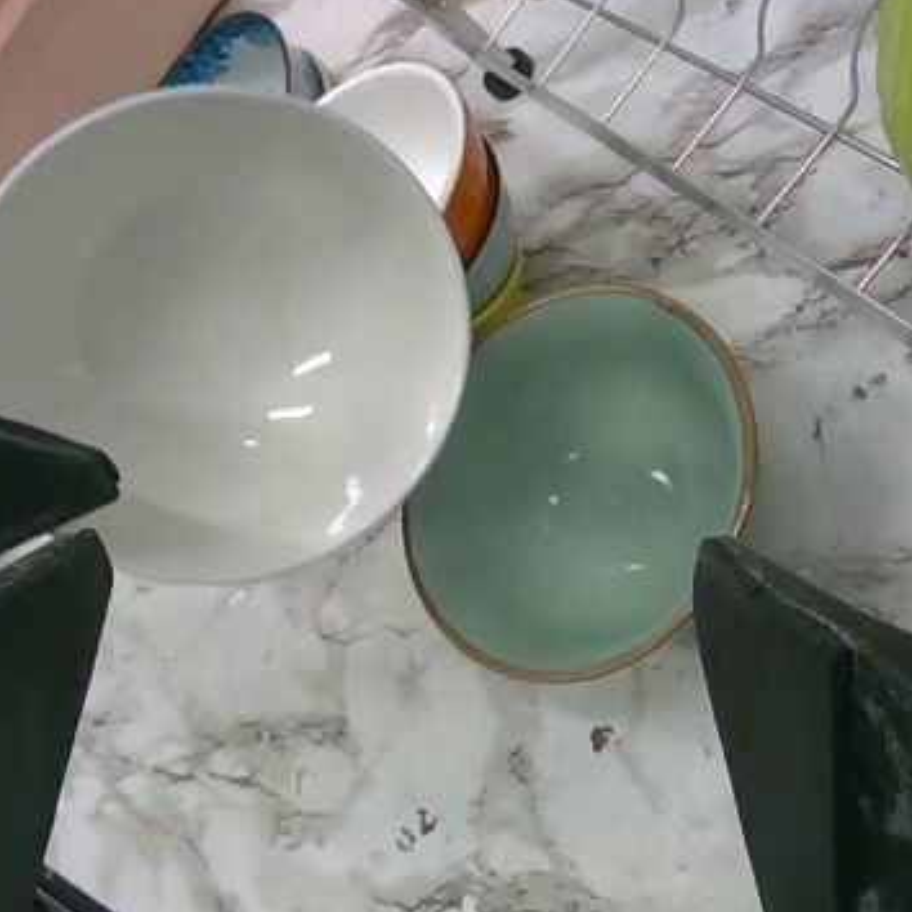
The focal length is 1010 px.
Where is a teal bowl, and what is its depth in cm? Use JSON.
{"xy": [598, 454], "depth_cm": 35.1}
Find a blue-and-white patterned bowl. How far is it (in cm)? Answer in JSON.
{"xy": [246, 50], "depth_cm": 46.5}
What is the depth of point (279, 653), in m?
0.44
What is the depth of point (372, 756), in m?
0.39
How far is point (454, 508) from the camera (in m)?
0.33
